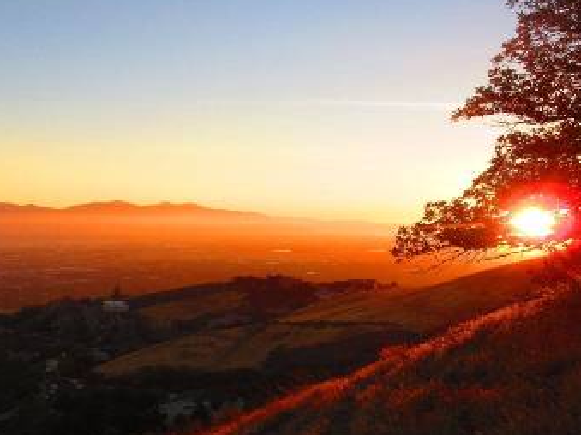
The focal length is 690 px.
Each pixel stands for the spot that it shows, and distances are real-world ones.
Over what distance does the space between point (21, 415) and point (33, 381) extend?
29.3ft

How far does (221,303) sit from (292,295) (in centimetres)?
738

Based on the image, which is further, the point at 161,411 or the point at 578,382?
the point at 161,411

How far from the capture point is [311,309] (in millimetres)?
58141

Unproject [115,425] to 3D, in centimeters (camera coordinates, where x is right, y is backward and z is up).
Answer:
(-709, -3037, -865)

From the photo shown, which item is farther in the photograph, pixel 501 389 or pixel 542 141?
pixel 542 141

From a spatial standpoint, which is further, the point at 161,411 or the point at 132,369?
the point at 132,369

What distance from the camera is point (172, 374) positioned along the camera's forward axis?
129 feet

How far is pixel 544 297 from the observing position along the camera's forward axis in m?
14.2

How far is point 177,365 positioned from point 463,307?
16.8 metres

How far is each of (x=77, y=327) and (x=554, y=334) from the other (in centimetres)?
5914

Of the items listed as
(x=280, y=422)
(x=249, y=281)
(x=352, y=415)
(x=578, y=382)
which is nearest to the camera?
(x=578, y=382)

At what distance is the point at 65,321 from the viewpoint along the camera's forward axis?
67.3 metres

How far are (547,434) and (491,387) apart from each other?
2.72 metres

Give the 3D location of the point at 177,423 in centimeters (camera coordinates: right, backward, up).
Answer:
(-432, -2840, -813)

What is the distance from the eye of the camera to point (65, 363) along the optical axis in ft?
153

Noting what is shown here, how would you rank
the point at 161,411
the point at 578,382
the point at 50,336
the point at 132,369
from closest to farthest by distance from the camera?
the point at 578,382
the point at 161,411
the point at 132,369
the point at 50,336

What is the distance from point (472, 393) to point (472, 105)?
18.6 ft

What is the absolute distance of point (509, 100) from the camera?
12.3m

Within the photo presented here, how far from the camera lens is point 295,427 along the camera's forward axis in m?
13.1

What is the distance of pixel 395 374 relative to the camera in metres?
13.7

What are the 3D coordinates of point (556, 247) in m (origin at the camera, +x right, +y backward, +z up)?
(5.10, -12.70, -0.58)

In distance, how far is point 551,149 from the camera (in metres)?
11.9
